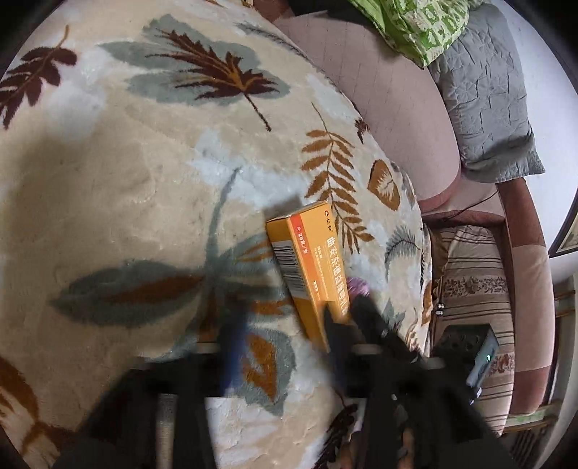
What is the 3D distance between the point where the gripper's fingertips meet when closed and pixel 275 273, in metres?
0.03

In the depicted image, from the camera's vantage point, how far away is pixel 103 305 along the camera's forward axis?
71 millimetres

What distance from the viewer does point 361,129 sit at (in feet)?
1.07

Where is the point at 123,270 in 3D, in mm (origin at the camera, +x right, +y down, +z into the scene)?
(-74, 10, 81)

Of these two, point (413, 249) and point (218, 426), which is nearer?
point (218, 426)

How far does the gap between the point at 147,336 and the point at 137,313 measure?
1.2 centimetres

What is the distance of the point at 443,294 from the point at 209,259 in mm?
695

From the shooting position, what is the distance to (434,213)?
2.119ft

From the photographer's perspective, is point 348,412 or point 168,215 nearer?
point 168,215

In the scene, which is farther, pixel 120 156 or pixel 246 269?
pixel 246 269

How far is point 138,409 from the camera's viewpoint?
4.7 cm

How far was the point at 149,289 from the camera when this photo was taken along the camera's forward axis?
90mm

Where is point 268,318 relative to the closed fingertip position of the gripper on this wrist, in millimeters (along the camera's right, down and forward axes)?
(-11, 11, 10)

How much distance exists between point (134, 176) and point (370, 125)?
1.478 feet

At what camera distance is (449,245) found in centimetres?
59.8

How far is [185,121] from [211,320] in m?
0.12

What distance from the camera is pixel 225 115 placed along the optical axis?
0.13 meters

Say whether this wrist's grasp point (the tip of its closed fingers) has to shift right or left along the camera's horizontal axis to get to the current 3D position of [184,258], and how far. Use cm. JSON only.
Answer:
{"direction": "left", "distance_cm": 5.1}

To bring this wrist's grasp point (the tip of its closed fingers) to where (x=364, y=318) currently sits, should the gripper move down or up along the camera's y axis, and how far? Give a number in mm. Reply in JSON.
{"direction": "down", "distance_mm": 25}

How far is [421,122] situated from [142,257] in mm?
556

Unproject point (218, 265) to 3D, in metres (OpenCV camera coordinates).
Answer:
(-0.037, 0.009, 0.119)

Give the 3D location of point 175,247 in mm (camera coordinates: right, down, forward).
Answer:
(-55, -1, 101)

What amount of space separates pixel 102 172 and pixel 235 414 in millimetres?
154

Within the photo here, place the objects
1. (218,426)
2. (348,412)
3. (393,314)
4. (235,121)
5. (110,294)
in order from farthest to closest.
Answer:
(393,314) → (348,412) → (235,121) → (218,426) → (110,294)

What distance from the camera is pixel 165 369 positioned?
0.07m

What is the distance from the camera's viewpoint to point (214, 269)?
11.7cm

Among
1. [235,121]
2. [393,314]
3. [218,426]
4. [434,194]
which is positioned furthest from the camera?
[434,194]
